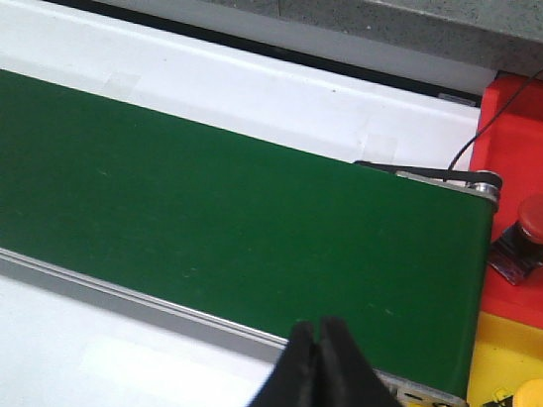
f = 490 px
Query: Quick check: fingertips to the yellow tray seen at column 513, row 352, along the approach axis, how far?
1) 218 millimeters
2) 99 millimeters
Result: 1
Query: hmm, the yellow tray seen at column 513, row 352... left of my hand or right?
1) right
2) left
Result: 1
